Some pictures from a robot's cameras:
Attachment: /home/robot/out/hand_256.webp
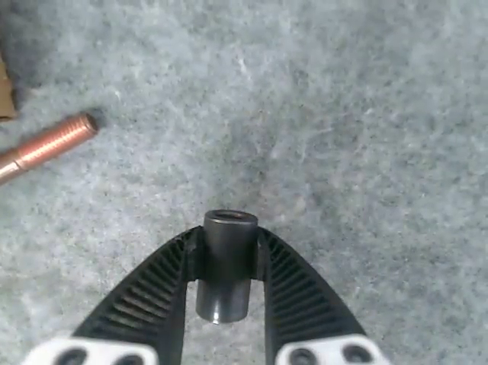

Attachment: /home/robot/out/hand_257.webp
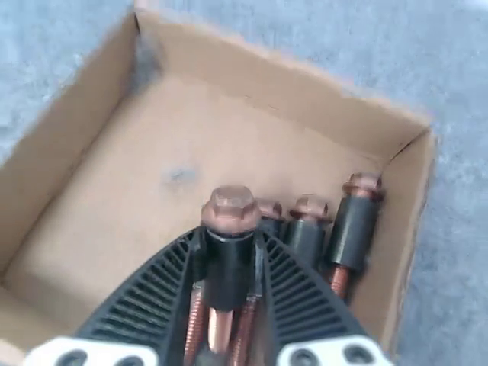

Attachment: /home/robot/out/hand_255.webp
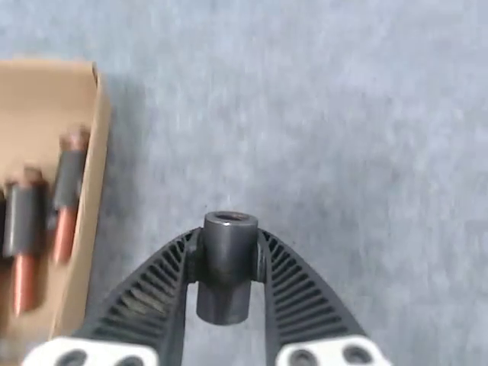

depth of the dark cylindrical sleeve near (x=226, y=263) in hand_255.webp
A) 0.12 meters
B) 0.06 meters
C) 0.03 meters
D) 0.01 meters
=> A
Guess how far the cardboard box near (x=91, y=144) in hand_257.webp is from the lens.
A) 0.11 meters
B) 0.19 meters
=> B
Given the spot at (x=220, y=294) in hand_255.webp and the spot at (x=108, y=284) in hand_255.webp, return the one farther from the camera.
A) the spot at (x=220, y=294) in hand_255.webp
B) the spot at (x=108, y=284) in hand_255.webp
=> B
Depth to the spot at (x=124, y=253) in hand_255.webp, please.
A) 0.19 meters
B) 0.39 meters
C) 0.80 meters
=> A
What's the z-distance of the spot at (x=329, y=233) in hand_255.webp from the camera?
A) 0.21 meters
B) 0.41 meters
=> A
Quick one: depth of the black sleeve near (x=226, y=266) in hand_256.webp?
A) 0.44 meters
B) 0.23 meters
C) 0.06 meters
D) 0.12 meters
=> D
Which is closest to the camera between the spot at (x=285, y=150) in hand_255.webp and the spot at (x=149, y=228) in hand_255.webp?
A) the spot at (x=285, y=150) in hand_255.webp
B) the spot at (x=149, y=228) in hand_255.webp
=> B
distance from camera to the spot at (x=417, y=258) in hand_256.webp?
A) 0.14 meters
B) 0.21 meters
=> A
